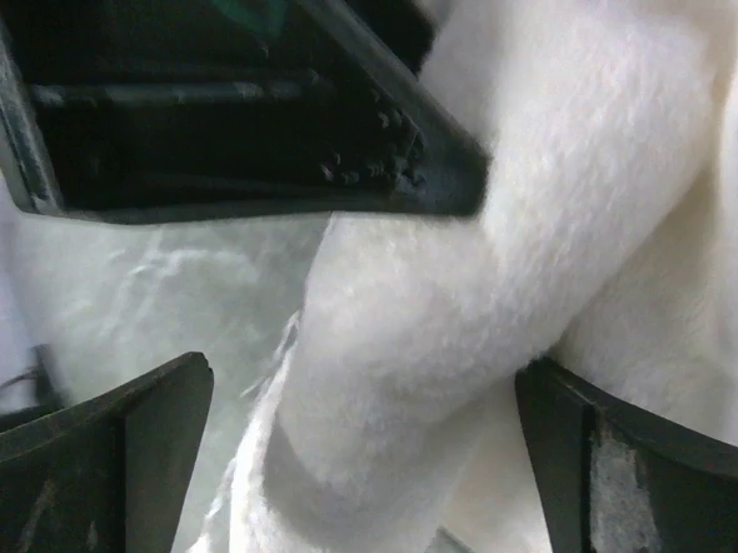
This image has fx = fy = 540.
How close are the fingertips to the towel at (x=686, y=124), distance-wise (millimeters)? 94
